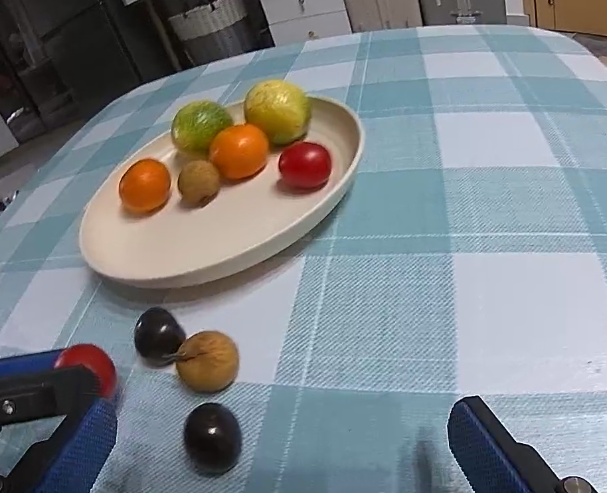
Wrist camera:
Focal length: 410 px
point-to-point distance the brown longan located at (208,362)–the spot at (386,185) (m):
0.149
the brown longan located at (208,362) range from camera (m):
0.156
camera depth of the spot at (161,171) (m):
0.275
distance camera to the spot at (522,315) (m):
0.156
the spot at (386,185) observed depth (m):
0.243
